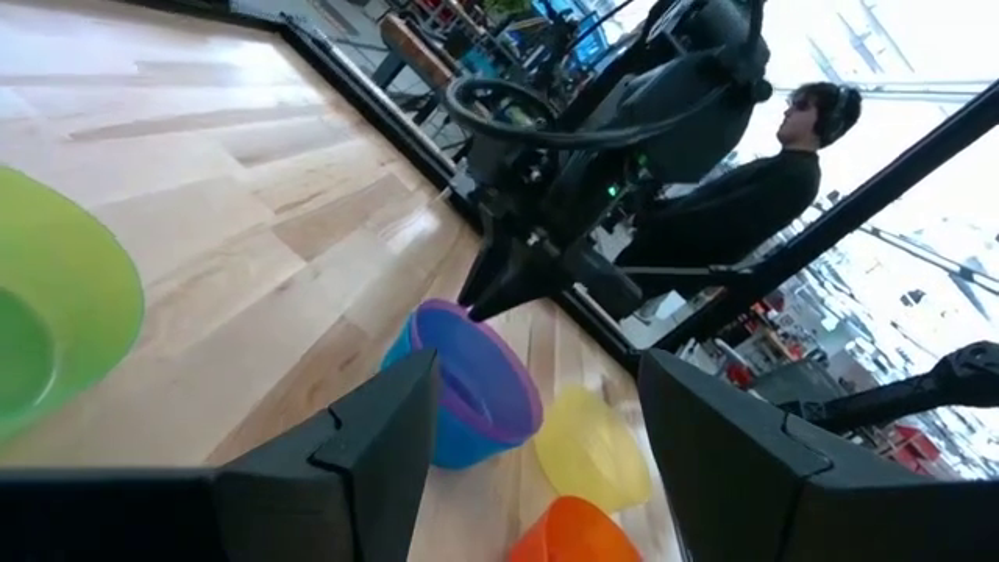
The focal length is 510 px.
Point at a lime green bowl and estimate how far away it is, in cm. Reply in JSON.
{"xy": [71, 288], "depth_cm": 20.8}
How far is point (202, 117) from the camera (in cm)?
40.7
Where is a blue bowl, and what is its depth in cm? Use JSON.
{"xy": [490, 403], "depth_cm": 39.9}
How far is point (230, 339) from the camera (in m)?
0.279
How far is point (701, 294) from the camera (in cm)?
78.4
